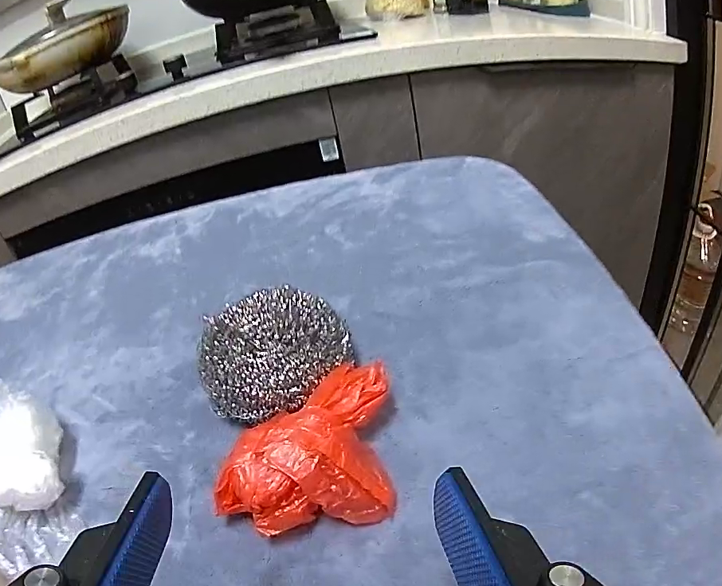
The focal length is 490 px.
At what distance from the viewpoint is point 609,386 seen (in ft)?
0.74

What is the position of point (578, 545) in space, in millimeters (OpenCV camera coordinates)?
(90, 96, 164)

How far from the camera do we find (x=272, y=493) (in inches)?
6.57

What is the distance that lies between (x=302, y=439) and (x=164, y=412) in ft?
0.37

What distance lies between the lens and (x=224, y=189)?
730mm

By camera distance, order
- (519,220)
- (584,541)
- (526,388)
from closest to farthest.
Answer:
(584,541) < (526,388) < (519,220)

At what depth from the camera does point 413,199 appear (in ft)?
1.29

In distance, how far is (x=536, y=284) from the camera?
0.29m

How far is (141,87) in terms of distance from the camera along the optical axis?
75.1 cm

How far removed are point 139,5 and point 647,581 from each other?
4.360 feet

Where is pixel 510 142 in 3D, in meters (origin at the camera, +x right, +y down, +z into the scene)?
(0.243, -0.246, 0.749)

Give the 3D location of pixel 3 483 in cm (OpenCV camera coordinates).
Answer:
(-16.9, 8.7, 17.7)

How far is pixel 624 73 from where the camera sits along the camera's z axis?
69.0 cm

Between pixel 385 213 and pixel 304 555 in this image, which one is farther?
pixel 385 213

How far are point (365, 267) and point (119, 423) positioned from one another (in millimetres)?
182

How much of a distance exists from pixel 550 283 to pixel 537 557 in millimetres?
236

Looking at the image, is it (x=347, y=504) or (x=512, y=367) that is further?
(x=512, y=367)

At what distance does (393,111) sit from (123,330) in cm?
52.8

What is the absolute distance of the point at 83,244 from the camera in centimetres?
43.5

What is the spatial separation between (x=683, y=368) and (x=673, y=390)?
92.0 centimetres

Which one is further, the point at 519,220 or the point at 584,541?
the point at 519,220

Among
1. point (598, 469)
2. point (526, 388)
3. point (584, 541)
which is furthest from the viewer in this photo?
point (526, 388)

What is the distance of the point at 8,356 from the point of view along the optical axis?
0.31 metres
